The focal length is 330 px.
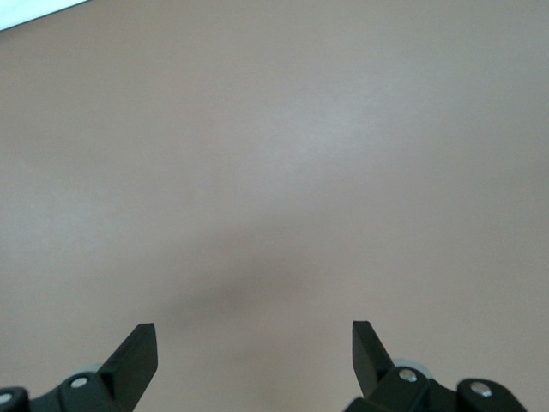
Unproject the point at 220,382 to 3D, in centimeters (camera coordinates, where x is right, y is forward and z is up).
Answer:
(-10.3, 60.8, -32.2)

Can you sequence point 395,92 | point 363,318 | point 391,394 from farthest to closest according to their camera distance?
point 363,318 > point 395,92 > point 391,394

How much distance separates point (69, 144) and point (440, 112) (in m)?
0.642

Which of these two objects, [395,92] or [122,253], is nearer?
[395,92]

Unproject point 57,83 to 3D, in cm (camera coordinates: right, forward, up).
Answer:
(-38.2, 57.1, 21.5)

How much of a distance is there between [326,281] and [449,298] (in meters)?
0.216

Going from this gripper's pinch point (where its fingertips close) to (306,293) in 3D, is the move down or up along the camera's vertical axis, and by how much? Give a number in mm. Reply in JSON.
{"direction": "down", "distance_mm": 92}

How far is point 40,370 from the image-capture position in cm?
61.8

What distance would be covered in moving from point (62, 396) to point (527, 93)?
0.695 metres

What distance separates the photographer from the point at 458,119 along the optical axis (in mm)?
550

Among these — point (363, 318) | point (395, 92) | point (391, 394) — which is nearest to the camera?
point (391, 394)

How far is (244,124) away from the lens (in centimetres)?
56.5

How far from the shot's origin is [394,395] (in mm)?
96

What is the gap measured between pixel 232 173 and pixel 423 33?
392mm

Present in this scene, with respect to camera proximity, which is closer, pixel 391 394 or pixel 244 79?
pixel 391 394

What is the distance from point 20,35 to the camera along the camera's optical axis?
567 millimetres

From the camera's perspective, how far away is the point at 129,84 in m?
0.567

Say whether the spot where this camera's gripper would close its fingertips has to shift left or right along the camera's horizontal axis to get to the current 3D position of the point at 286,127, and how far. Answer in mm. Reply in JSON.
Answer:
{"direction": "right", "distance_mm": 28}

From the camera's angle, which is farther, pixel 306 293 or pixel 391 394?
pixel 306 293

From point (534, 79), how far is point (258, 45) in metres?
0.457

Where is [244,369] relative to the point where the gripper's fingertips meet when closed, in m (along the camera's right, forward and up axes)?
(-0.049, 0.440, -0.237)

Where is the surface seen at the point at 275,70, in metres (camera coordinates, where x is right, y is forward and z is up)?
(-0.002, 0.555, 0.229)

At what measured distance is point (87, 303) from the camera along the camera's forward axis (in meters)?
0.604

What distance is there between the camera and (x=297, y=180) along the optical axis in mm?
571

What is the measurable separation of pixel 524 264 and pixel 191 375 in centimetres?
62.3

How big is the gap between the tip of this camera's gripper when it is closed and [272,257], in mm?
421

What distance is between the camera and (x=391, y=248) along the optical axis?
22.62 inches
